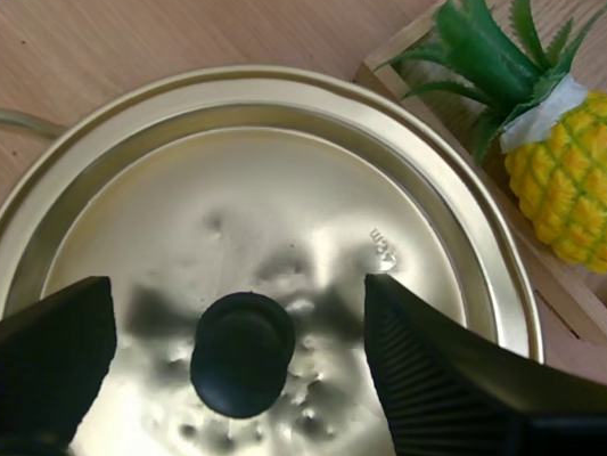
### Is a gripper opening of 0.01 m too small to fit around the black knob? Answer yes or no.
yes

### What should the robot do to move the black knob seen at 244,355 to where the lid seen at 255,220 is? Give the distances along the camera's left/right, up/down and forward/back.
0.000 m right, 0.029 m up, 0.033 m forward

